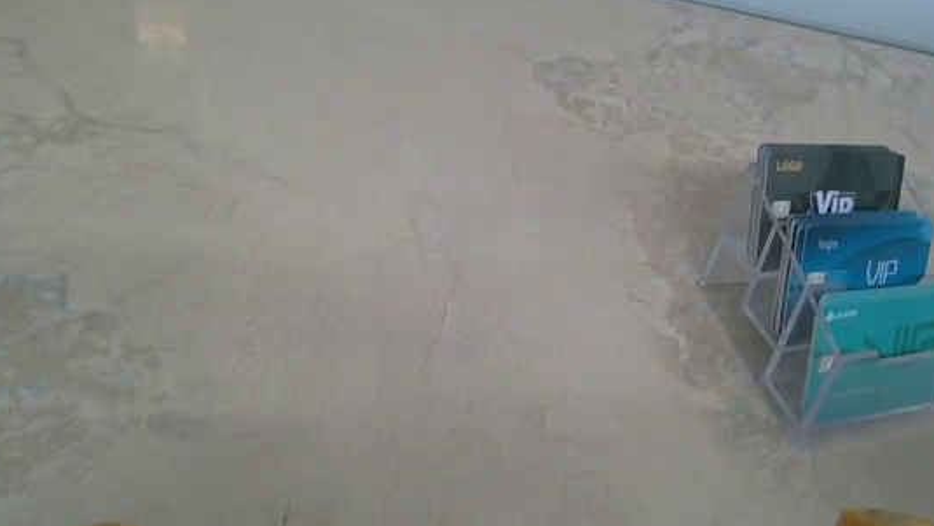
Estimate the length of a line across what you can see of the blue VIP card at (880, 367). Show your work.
Real size: about 6.0 cm
Opposite edges: (872, 288), (885, 413)
Size in the image = sqrt((885 - 872)^2 + (413 - 288)^2) = 126 px
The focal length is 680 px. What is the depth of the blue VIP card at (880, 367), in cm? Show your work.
Distance = focal length * real size / size in the image = 680 * 6.0 / 126 = 32.4 cm
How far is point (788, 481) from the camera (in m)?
0.29
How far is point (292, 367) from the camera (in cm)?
26.7
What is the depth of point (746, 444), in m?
0.30
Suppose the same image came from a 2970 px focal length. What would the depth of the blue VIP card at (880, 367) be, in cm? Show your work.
Distance = focal length * real size / size in the image = 2970 * 6.0 / 126 = 141.4 cm
